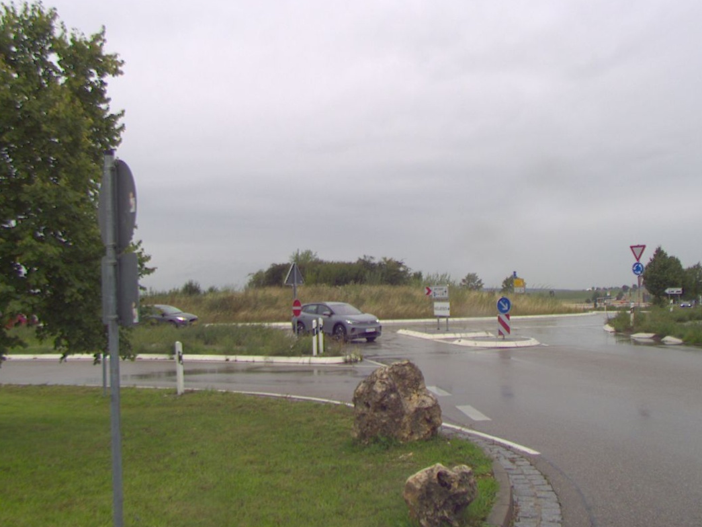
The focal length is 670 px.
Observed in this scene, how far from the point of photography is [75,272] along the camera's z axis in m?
8.68

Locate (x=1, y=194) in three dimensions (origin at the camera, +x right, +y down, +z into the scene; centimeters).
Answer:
(-433, -82, 829)

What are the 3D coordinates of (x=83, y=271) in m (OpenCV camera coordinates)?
(-3.34, 0.10, 8.33)

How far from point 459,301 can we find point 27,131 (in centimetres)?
3817

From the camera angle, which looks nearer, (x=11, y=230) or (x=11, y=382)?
(x=11, y=230)

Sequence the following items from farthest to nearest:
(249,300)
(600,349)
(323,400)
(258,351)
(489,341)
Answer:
(249,300)
(489,341)
(258,351)
(600,349)
(323,400)

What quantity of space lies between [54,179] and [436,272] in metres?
51.7

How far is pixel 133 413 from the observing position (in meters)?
11.1

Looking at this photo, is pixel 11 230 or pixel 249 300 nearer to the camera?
pixel 11 230

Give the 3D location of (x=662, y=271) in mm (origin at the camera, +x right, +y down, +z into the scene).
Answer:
(34976, 978, 75043)

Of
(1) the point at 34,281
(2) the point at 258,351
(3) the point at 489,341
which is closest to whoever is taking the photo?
(1) the point at 34,281

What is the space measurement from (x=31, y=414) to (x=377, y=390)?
22.2 feet

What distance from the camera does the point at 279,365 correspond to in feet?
69.8

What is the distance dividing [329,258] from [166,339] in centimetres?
3506

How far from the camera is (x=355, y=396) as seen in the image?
757 centimetres

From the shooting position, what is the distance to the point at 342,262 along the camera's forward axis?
5820 centimetres

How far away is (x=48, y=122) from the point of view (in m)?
8.13

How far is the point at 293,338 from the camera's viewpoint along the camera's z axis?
2331 centimetres

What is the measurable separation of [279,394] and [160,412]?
7.05ft

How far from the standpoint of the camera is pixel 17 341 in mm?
8187

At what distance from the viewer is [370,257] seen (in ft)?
204

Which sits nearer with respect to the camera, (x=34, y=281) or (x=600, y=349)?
(x=34, y=281)

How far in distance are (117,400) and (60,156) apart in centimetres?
667
